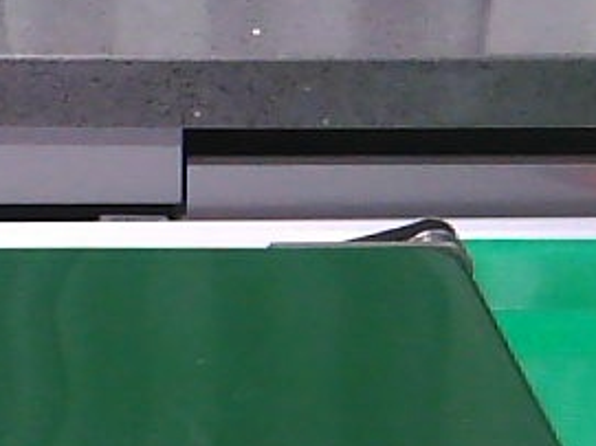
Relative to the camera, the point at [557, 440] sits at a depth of 31.8 cm.
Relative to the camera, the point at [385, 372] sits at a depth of 34.7 cm.
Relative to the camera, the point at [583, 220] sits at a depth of 63.4 cm.
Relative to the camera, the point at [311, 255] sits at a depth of 42.2 cm.
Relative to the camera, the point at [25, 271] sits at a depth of 39.6 cm.
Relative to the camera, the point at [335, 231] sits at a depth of 60.9 cm.
